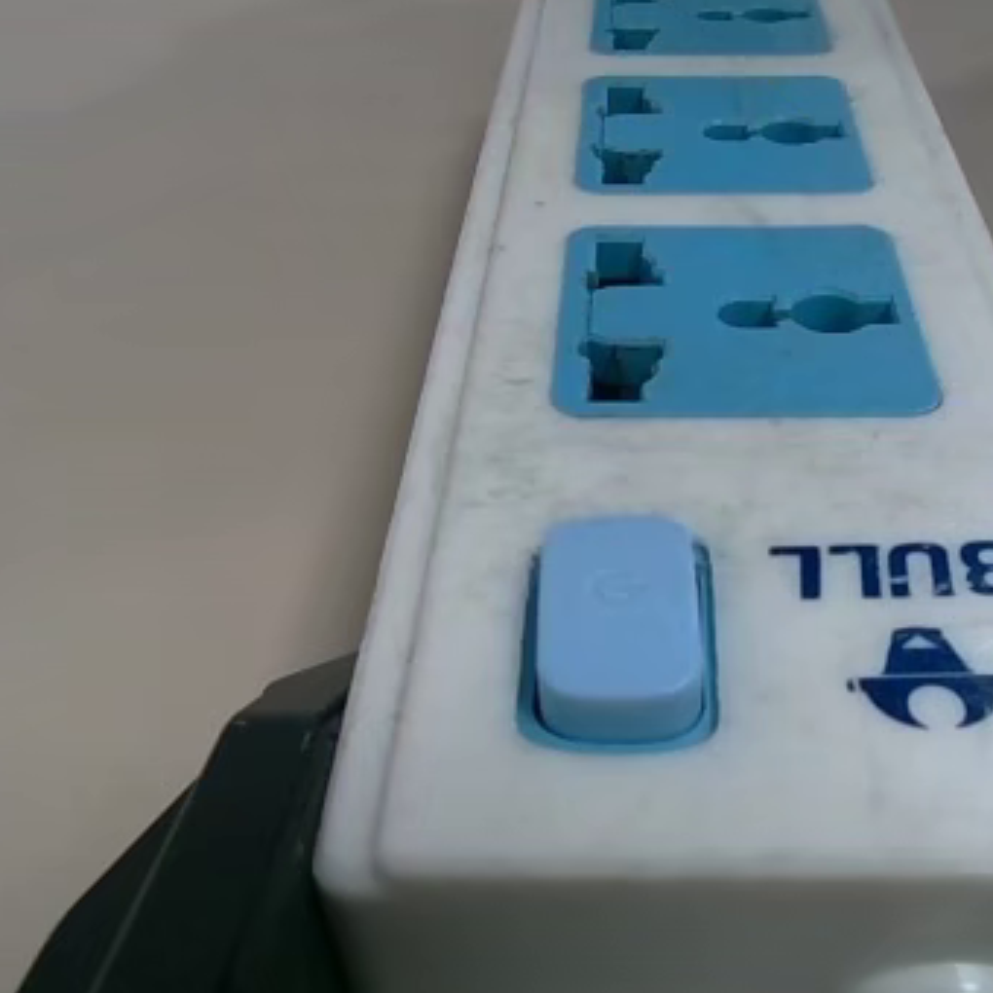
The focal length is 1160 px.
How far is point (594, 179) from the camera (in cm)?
12.6
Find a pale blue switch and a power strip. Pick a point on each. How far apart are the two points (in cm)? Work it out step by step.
Pale blue switch: pixel (617, 576), depth ~ 7.7 cm
Power strip: pixel (781, 754), depth ~ 7.1 cm
Difference in the image plane ~ 1.5 cm
Depth difference = 7.7 - 7.1 = 0.6 cm
Straight-line distance = sqrt(difference in the image plane**2 + depth difference**2) = sqrt(1.5**2 + 0.6**2) = 1.6 cm
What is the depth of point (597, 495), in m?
0.087
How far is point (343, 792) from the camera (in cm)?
7.0
